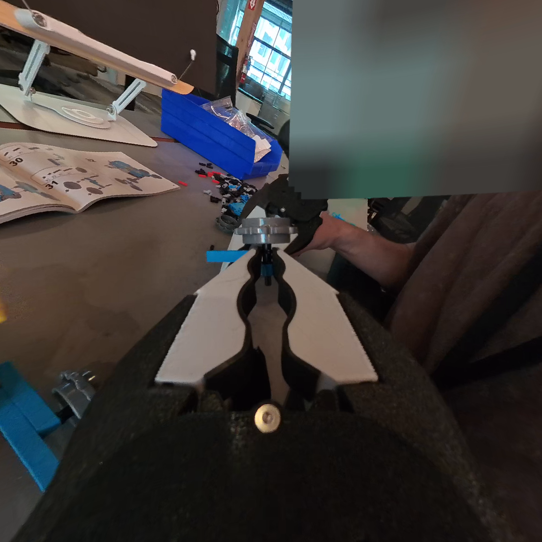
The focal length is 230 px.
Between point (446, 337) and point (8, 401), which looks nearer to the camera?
point (8, 401)

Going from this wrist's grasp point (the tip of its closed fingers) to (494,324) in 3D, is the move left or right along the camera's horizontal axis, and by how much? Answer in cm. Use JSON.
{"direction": "right", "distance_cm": 18.8}

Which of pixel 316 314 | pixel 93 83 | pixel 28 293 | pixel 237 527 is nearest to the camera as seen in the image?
pixel 237 527

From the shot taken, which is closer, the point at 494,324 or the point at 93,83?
the point at 494,324

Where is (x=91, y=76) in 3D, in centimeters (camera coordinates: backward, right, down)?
(-298.5, -236.2, -255.1)

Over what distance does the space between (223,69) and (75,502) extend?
6.783 ft

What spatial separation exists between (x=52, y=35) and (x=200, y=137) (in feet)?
1.01

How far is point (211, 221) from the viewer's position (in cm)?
37.4

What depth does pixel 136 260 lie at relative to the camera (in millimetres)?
243

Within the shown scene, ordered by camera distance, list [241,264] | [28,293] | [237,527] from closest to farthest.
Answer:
[237,527] → [241,264] → [28,293]

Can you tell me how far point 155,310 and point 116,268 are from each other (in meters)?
0.06

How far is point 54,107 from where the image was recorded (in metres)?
0.41

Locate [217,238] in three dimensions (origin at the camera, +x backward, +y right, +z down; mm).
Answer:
(-343, -81, -50)

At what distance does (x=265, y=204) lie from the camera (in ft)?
0.92

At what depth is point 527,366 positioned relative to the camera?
15.6 cm

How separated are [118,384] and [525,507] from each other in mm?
217

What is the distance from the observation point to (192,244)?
12.03 inches

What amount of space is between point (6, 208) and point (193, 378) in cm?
26.5

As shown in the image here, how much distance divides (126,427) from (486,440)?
22.5 cm

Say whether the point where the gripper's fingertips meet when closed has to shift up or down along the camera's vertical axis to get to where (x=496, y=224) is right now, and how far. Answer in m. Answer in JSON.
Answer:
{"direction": "up", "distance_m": 0.033}

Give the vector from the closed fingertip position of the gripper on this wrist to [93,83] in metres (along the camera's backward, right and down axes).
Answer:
(-2.689, -2.214, -2.333)

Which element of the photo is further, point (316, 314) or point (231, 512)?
point (316, 314)

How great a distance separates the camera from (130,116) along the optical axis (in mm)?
589

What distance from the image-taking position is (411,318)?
283mm

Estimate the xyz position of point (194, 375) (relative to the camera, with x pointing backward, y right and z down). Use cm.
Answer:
(-6.4, -2.2, 3.0)

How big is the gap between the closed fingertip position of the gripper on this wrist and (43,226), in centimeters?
23.6

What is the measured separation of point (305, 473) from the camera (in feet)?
0.14
